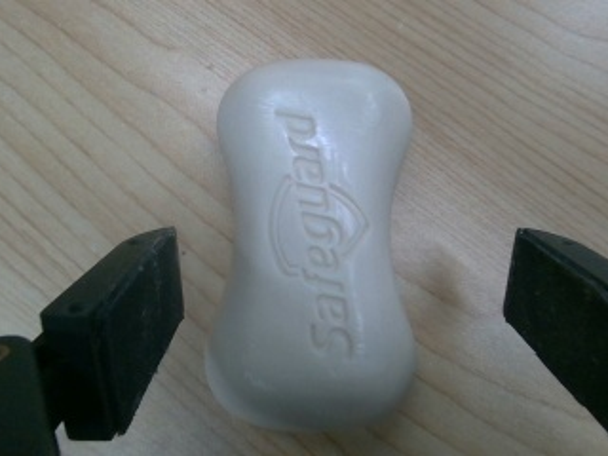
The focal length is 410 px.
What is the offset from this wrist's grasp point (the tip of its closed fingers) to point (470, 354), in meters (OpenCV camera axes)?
(0.037, 0.030, 0.006)

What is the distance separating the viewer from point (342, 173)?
96mm

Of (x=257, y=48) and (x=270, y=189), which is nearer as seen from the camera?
(x=270, y=189)

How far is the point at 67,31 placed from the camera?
135 mm

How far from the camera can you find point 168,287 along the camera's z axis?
0.089 m

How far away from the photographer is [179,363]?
11.9 centimetres

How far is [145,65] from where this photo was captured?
133 mm

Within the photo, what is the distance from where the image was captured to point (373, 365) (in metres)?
0.091

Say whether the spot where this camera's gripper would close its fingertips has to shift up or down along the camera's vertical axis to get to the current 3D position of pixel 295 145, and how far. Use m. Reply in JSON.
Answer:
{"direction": "up", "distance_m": 0.026}

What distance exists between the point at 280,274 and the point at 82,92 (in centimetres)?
9.3

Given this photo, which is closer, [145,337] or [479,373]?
[145,337]

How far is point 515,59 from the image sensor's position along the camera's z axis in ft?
0.428

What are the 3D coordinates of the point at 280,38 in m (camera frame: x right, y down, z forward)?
(-0.008, -0.061, 0.133)

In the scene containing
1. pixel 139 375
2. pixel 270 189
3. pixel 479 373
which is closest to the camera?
pixel 139 375

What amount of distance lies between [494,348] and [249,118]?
0.306 feet

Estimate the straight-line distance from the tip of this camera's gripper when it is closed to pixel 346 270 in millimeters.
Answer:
21

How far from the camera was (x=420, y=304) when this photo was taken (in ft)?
0.394

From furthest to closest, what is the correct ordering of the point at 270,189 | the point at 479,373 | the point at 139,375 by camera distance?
1. the point at 479,373
2. the point at 270,189
3. the point at 139,375

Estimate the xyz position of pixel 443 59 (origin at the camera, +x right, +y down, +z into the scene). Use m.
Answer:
(0.045, -0.054, 0.131)

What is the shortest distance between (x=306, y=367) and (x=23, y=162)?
10.9cm

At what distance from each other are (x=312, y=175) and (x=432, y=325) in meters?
0.059

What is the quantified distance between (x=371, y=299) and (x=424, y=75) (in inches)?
3.10

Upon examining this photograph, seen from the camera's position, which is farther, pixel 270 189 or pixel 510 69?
pixel 510 69

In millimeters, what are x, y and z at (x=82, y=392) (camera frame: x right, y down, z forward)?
(-34, 26, 65)

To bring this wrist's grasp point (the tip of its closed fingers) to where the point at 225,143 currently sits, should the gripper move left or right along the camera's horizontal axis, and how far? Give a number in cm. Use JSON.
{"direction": "left", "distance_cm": 3.1}

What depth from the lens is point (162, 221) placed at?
12.5 centimetres

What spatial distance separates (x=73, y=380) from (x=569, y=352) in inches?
3.39
